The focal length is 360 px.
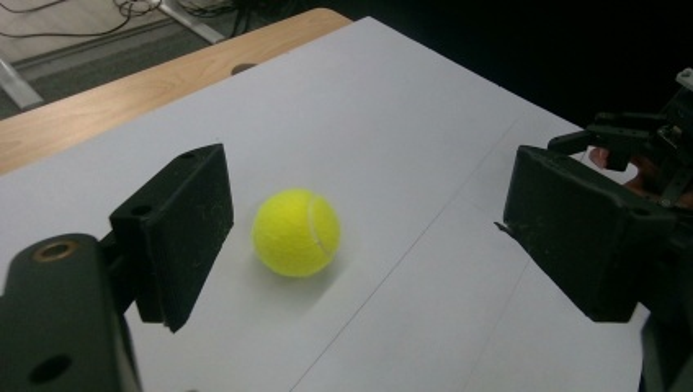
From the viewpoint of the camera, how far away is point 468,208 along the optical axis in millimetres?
367

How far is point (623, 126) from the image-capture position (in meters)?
0.347

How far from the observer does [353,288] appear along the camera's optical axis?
0.287m

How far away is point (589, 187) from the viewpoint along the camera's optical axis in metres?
0.075

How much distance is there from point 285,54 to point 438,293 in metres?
0.374

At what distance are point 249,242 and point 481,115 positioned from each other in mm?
355

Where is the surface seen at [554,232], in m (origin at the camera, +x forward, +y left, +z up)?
(0.085, -0.050, -0.009)

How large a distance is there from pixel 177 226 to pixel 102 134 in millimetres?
344

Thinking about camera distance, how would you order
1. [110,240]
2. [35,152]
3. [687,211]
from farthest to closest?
[35,152] > [687,211] > [110,240]

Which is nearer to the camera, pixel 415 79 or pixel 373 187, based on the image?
pixel 373 187

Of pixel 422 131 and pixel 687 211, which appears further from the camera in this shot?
pixel 422 131

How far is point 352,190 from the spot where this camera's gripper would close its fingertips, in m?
0.245

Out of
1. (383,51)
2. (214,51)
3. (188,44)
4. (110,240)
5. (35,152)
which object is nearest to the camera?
(110,240)

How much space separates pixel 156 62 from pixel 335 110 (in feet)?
4.839

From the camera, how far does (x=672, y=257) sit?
0.067 metres

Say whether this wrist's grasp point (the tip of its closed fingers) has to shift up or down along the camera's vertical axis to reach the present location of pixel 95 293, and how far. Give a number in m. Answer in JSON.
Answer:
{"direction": "down", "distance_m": 0.020}

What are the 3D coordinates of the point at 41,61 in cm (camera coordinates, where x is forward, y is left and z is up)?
(143.1, 123.8, 54.8)

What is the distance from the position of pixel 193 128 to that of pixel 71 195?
0.406 feet

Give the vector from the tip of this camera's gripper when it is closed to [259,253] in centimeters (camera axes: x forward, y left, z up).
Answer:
(15.2, 6.9, -4.7)

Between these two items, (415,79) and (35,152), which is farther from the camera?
(415,79)

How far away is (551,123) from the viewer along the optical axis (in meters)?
0.494

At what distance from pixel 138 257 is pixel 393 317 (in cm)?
23.7

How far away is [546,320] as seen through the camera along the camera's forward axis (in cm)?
29.9

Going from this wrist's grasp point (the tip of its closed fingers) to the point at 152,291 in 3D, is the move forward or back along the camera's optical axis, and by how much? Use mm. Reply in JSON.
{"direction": "back", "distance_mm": 36}

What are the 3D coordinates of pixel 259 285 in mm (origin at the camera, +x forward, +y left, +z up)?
(275, 68, -69)

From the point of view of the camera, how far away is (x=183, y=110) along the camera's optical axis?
1.254 feet

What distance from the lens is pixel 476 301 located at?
0.300 meters
